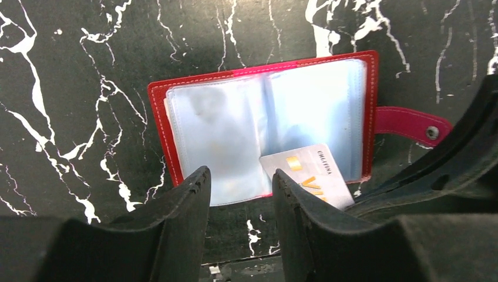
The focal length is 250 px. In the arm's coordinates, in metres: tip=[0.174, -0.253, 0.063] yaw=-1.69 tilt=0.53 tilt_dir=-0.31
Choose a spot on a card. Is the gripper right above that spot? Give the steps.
Card: pixel (306, 163)
Where the gripper would land: (235, 149)
Offset right in the image ≈ 0.048 m
Offset up in the image ≈ -0.005 m
Image right, in the arm's axes = (cos(yaw), sin(yaw)) = (cos(-1.69), sin(-1.69)) = (-0.119, -0.993)
Image up, in the arm's axes = (-sin(yaw), cos(yaw)) = (0.993, -0.119)
Move = offset right × image right + offset up × image up = 0.048 × (-0.119, -0.993) + (-0.005) × (0.993, -0.119) = (-0.011, -0.047) m
New position = tip + move = (0.174, -0.253) + (-0.011, -0.047) = (0.163, -0.300) m
Length of the move = √((-0.011)² + (-0.047)²) = 0.048 m
Lined up (within 0.02 m)? 0.048 ≥ 0.02, so no
